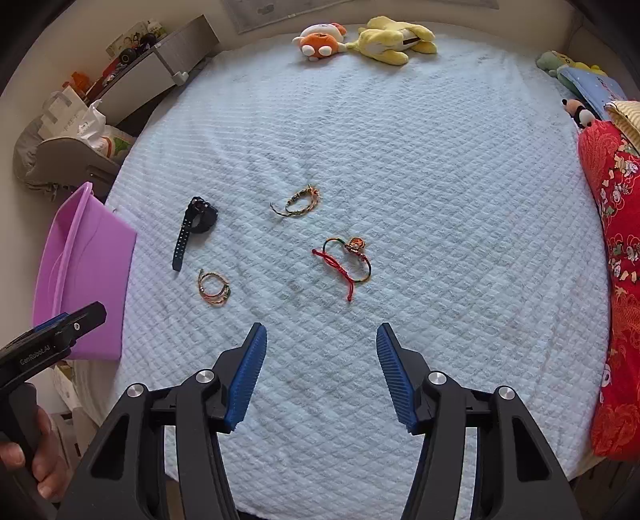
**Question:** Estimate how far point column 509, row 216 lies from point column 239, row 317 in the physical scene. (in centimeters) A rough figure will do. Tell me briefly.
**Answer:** approx 43 centimeters

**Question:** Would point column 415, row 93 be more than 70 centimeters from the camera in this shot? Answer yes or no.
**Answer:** no

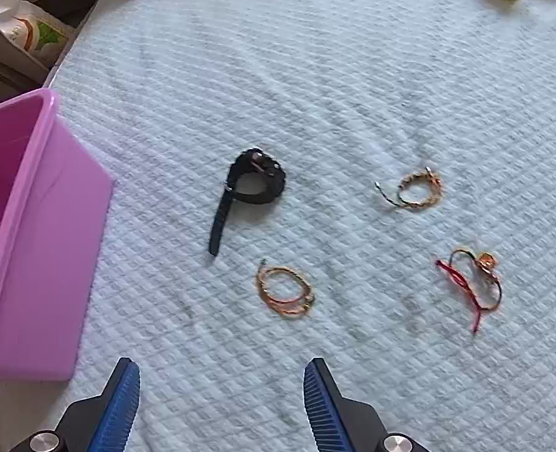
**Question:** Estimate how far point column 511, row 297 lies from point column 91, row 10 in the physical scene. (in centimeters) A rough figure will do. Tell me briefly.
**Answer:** approx 104 centimeters

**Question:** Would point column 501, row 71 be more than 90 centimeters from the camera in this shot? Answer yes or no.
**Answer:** no

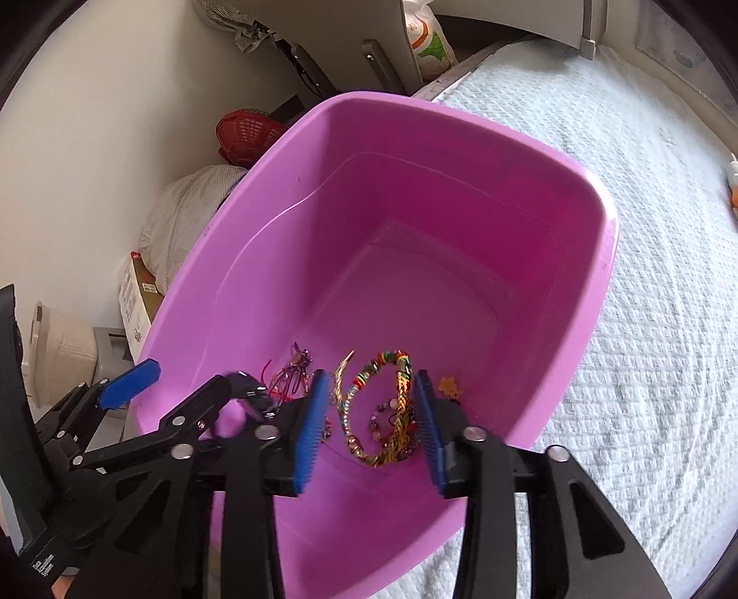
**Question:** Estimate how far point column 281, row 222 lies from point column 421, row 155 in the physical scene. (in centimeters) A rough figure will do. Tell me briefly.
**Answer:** approx 14 centimeters

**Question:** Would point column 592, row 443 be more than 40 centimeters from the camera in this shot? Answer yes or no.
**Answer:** no

